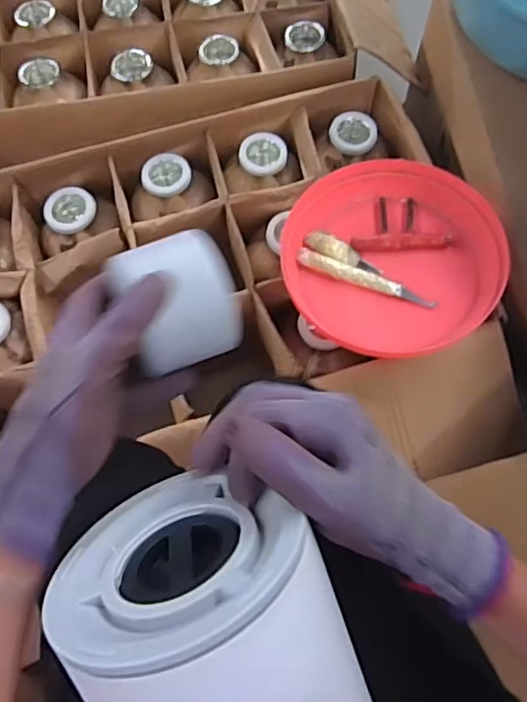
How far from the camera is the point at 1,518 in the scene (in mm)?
303

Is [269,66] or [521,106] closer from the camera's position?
[521,106]

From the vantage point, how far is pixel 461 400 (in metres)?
0.62

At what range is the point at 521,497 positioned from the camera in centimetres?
55.5

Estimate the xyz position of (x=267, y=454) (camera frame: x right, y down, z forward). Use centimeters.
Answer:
(0.2, 4.7, 28.7)

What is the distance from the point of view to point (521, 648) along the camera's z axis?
326mm

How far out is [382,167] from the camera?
0.65 meters

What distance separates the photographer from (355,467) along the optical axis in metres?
0.29

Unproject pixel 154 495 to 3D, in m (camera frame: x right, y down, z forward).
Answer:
(-0.061, 0.080, 0.348)

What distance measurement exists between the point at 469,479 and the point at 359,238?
277 mm

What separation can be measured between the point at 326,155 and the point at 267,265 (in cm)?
16.9

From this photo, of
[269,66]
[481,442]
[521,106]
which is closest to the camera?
[481,442]

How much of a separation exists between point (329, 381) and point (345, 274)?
115 mm

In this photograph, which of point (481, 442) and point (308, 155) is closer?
point (481, 442)

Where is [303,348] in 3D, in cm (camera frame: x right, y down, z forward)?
(4.5, -0.6, 66.2)

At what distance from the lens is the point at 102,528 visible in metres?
0.34

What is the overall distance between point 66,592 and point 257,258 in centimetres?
48.4

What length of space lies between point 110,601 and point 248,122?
2.054 ft

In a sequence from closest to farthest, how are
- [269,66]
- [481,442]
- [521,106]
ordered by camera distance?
[481,442] < [521,106] < [269,66]

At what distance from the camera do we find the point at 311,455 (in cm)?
29.0

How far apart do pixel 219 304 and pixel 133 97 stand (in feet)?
1.65

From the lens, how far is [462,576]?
30.2cm
